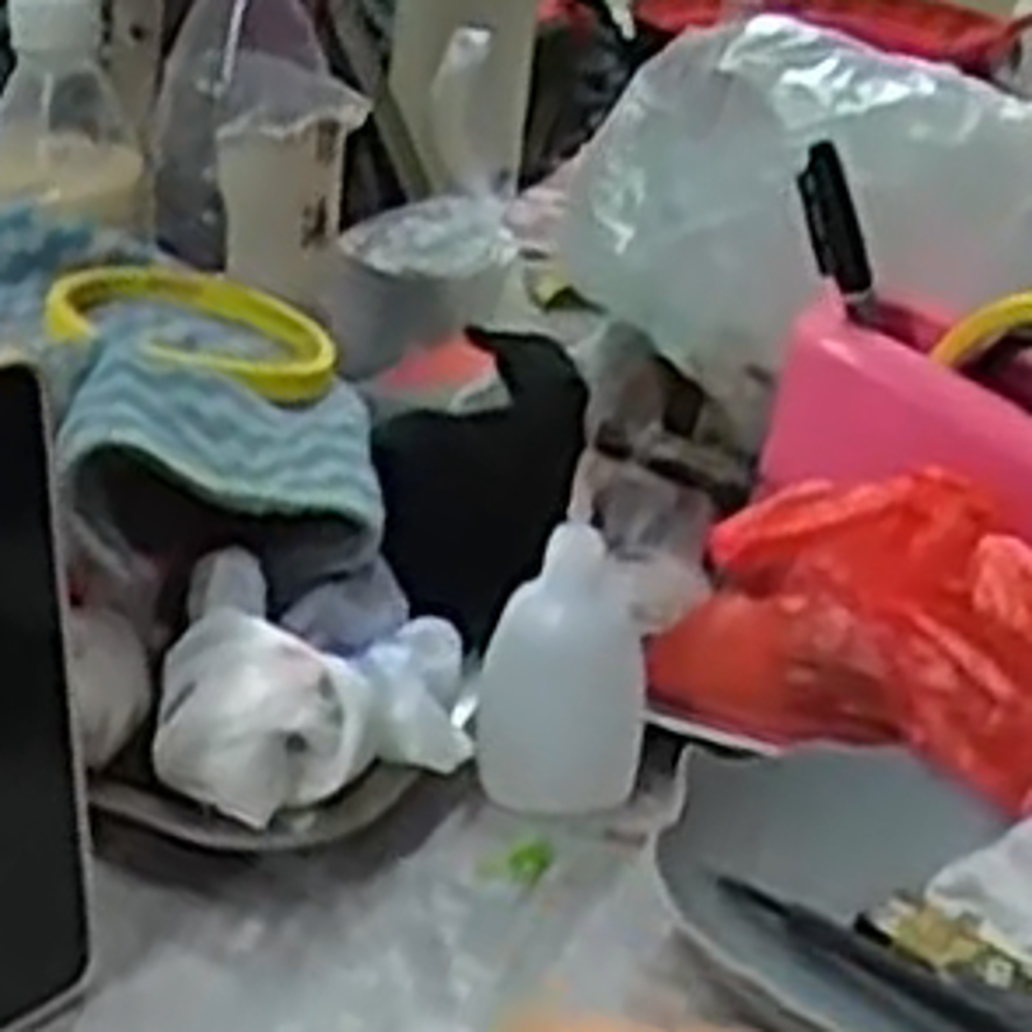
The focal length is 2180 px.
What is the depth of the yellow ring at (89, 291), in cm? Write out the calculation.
Endpoints: (50, 289), (337, 361)
True span ~ 9.6 cm
Span in pixels = sqrt((337 - 50)**2 + (361 - 289)**2) = 296 px
Depth = focal length * true span / span in pixels = 2180 * 9.6 / 296 = 70.7 cm
